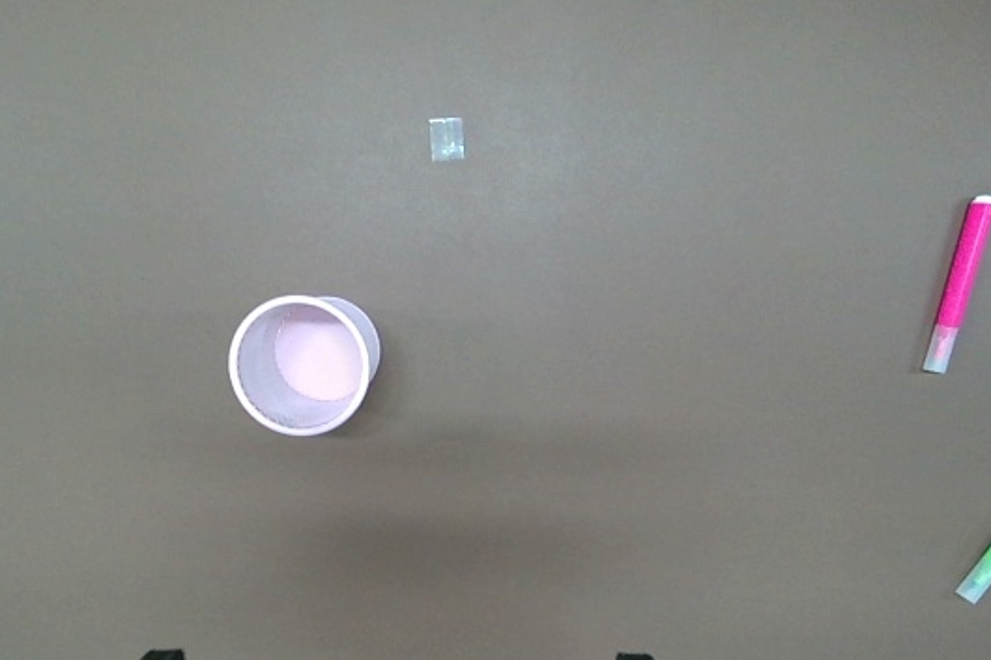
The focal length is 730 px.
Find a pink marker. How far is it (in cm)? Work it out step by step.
Pixel: (980, 214)
Edge pixels: (931, 370), (986, 196)
Apparent size = √((986 − 931)² + (370 − 196)²) = 182 px
Actual size ≈ 12.9 cm
Distance from the camera = focal length × actual size ÷ apparent size = 730 × 12.9 ÷ 182 = 51.7 cm
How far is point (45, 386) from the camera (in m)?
0.557
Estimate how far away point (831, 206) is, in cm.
52.1
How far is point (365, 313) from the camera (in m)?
0.541
